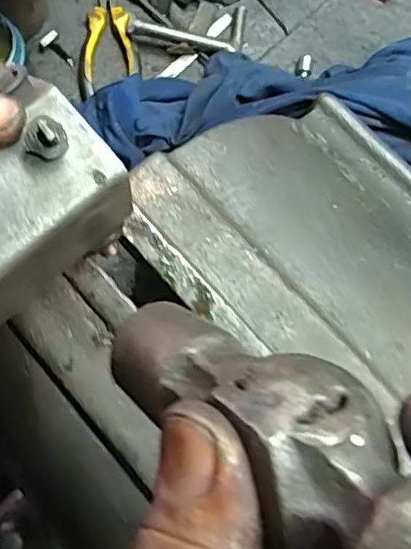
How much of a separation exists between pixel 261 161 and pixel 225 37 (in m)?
0.34

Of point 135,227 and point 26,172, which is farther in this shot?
point 135,227

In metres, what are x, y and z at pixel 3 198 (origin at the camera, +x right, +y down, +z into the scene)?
(-0.074, -0.028, 0.204)

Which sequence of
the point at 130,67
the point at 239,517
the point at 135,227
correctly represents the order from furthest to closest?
1. the point at 130,67
2. the point at 135,227
3. the point at 239,517

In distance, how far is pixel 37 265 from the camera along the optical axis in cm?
21.9

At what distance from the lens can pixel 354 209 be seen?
0.34 meters

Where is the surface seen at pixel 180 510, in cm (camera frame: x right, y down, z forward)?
(-0.5, 4.4, 11.9)

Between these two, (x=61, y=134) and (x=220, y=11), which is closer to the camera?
(x=61, y=134)

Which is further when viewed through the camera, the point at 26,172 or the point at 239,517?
the point at 26,172

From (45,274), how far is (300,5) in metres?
0.52

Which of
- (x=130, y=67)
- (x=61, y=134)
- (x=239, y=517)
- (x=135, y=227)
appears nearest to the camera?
(x=239, y=517)

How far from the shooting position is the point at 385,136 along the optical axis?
16.59 inches

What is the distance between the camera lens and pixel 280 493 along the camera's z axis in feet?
0.38

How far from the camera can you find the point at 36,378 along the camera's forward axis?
282 mm

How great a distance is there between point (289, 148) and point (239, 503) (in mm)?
255

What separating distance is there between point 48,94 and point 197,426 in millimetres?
146

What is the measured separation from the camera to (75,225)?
21.8cm

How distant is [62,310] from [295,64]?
44.0 cm

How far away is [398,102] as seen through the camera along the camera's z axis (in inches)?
16.08

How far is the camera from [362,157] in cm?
39.6

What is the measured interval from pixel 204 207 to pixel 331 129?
153mm

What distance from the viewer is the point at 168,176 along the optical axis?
11.60 inches

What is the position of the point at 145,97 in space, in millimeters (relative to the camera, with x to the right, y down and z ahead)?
(-58, -171, 537)
